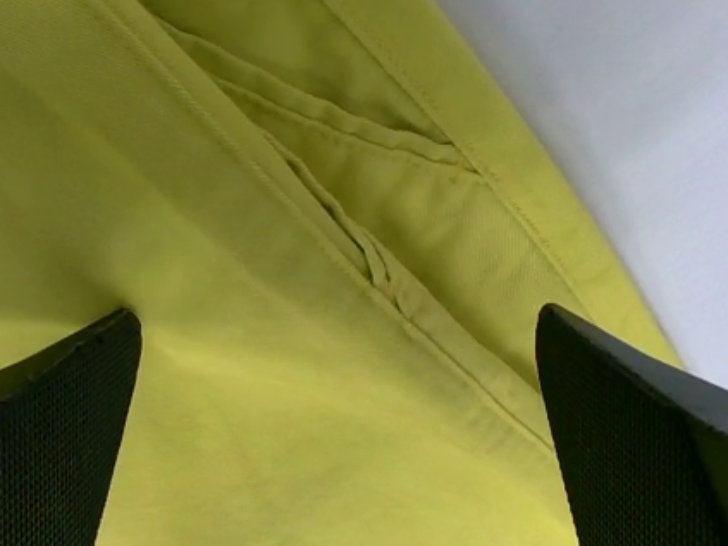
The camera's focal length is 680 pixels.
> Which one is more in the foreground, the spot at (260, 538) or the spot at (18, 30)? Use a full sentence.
Between the spot at (260, 538) and the spot at (18, 30), the lens is nearest to the spot at (18, 30).
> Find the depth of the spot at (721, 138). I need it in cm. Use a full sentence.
Along the camera's viewing axis, the spot at (721, 138) is 18.4 cm out.
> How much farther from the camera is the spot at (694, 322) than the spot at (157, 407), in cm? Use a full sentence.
Relative to the spot at (157, 407), the spot at (694, 322) is further back by 6.0 cm.
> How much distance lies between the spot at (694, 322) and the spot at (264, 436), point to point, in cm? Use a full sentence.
The estimated distance from the spot at (264, 436) to the spot at (694, 322) is 14.7 cm.
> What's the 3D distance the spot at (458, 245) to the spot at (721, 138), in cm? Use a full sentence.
The estimated distance from the spot at (721, 138) to the spot at (458, 245) is 8.1 cm.
